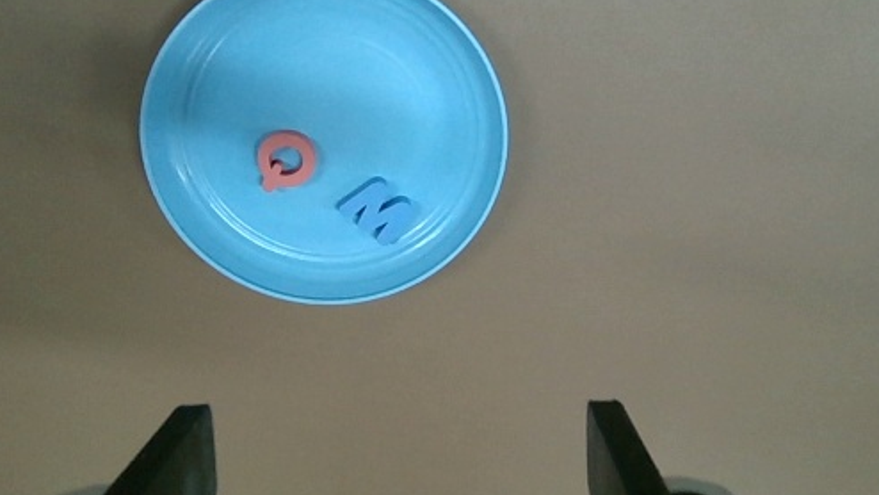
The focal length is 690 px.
How far are you from the blue plate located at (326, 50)? Measure from the fingertips.
Estimated at 0.250 m.
